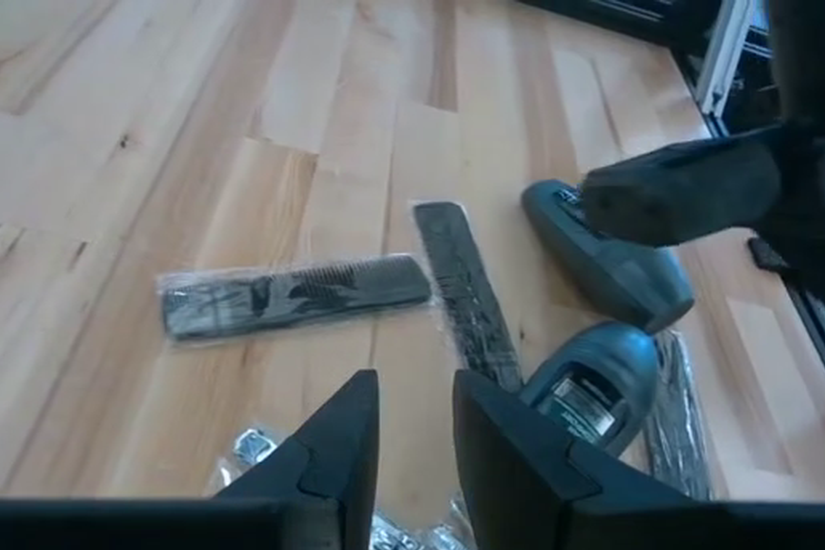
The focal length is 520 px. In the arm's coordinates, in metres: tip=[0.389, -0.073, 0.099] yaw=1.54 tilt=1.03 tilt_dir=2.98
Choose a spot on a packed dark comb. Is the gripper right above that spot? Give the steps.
Packed dark comb: at (228, 303)
Where the gripper would land: (338, 521)
Gap right in the picture ≈ -0.056 m
Gap up in the picture ≈ 0.088 m
Picture right, in the arm's axes = (cos(yaw), sin(yaw)) = (cos(1.54), sin(1.54)) = (0.031, 1.000)
Picture up, in the arm's axes = (-sin(yaw), cos(yaw)) = (-1.000, 0.031)
Move = gap right · picture right + gap up · picture up = -0.056 · (0.031, 1.000) + 0.088 · (-1.000, 0.031) = (-0.090, -0.053) m
Target = tip + move = (0.389, -0.073) + (-0.090, -0.053) = (0.299, -0.126) m
Distance to move = √((-0.090)² + (-0.053)²) = 0.104 m
Lined up (within 0.02 m)? 0.104 ≥ 0.02, so no
